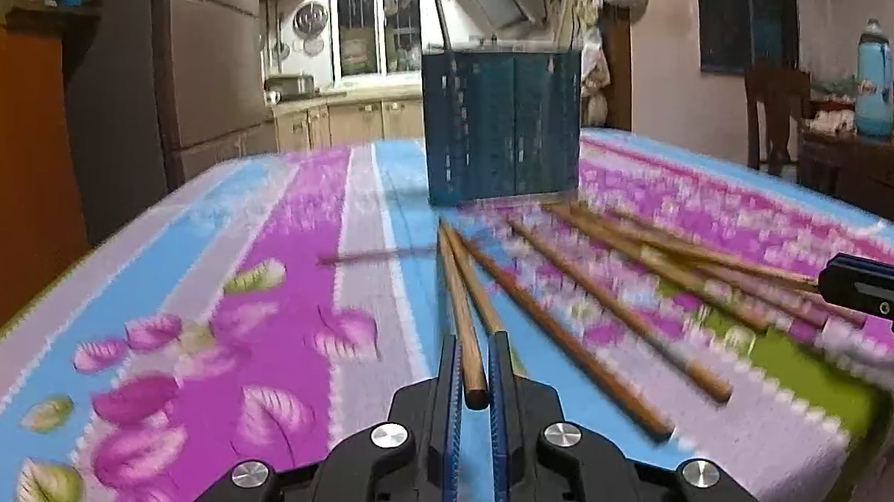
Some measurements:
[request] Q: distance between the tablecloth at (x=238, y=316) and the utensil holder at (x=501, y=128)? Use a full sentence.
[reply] The vector from the tablecloth at (x=238, y=316) to the utensil holder at (x=501, y=128) has a length of 260 mm.
